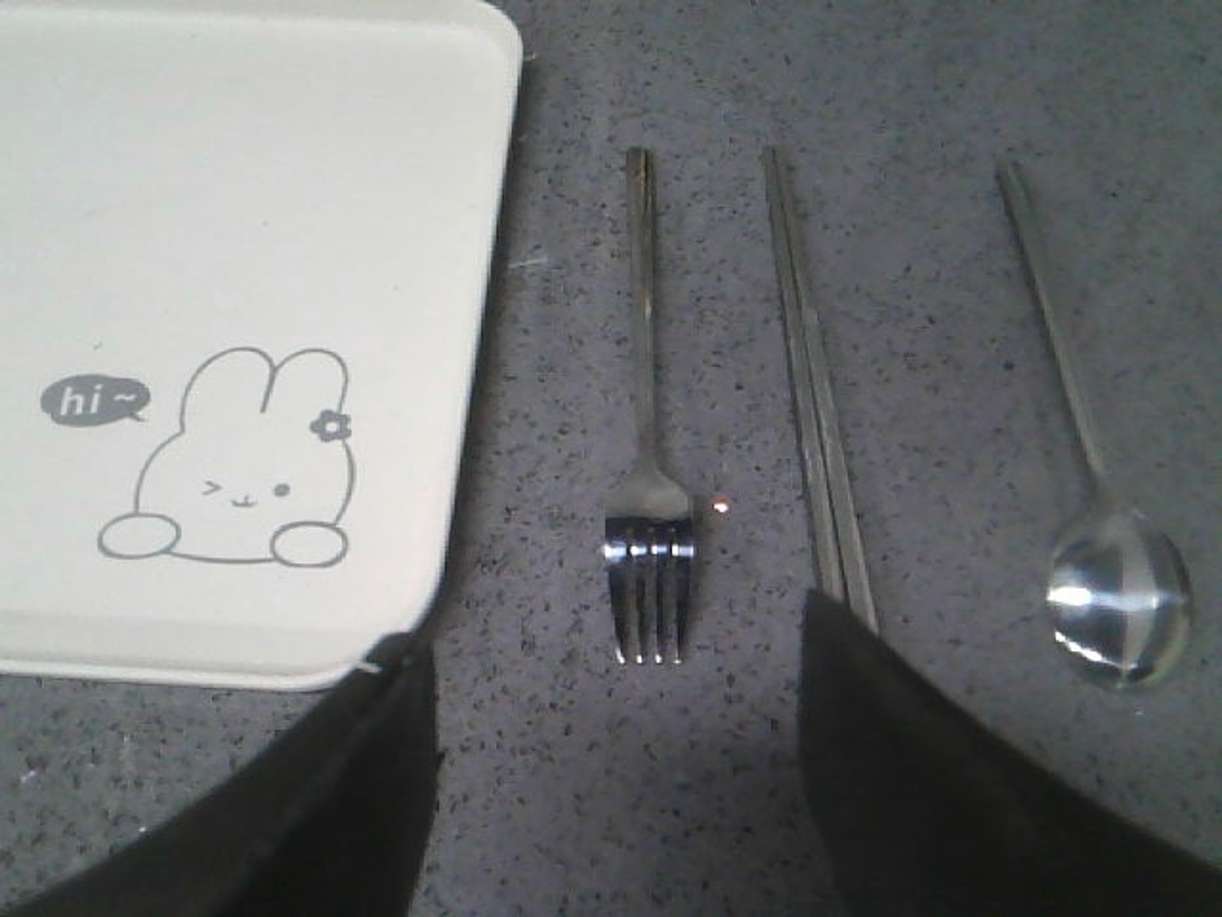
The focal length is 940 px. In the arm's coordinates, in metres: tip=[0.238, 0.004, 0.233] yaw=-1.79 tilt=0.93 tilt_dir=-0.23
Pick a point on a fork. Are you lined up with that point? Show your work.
Fork: pixel (652, 520)
Where the gripper would land, going straight down: (630, 861)
Offset right in the image ~ 0.008 m
Offset up in the image ~ 0.083 m
Image right, in the arm's axes = (cos(yaw), sin(yaw)) = (cos(-1.79), sin(-1.79)) = (-0.217, -0.976)
Image up, in the arm's axes = (-sin(yaw), cos(yaw)) = (0.976, -0.217)
Move = offset right * image right + offset up * image up = 0.008 * (-0.217, -0.976) + 0.083 * (0.976, -0.217) = (0.079, -0.026) m
New position = tip + move = (0.238, 0.004) + (0.079, -0.026) = (0.317, -0.022) m
Distance to move = sqrt(0.079**2 + (-0.026)**2) = 0.083 m
Lined up (within 0.02 m)? 0.083 >= 0.02, so no
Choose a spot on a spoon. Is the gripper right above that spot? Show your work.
Spoon: pixel (1117, 597)
Where the gripper would land, going straight down: (630, 861)
Offset right in the image ~ 0.130 m
Offset up in the image ~ 0.062 m
Image right, in the arm's axes = (cos(yaw), sin(yaw)) = (cos(-1.79), sin(-1.79)) = (-0.217, -0.976)
Image up, in the arm's axes = (-sin(yaw), cos(yaw)) = (0.976, -0.217)
Move = offset right * image right + offset up * image up = 0.130 * (-0.217, -0.976) + 0.062 * (0.976, -0.217) = (0.032, -0.140) m
New position = tip + move = (0.238, 0.004) + (0.032, -0.140) = (0.270, -0.136) m
Distance to move = sqrt(0.032**2 + (-0.140)**2) = 0.144 m
Lined up (within 0.02 m)? 0.144 >= 0.02, so no
